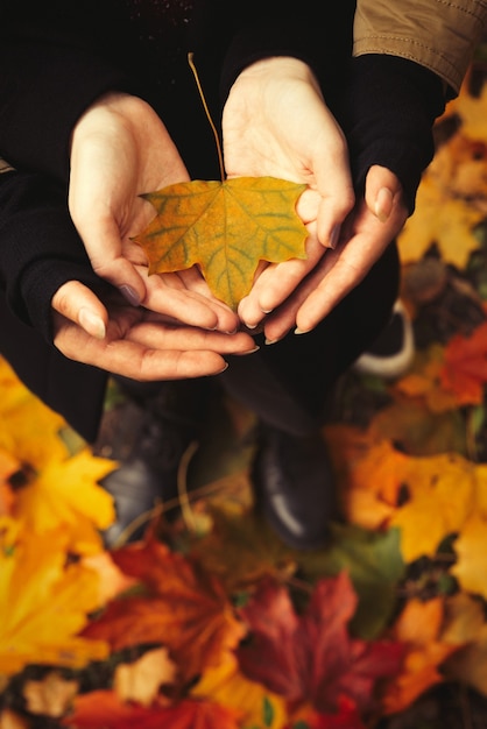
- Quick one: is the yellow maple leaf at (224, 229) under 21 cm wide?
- yes
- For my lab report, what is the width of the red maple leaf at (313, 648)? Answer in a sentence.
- I'd put it at 12.9 cm.
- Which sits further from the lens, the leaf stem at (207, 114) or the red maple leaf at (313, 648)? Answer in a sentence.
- The red maple leaf, it's more distant.
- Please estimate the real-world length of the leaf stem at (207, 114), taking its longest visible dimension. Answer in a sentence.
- I'd guess 8.7 cm.
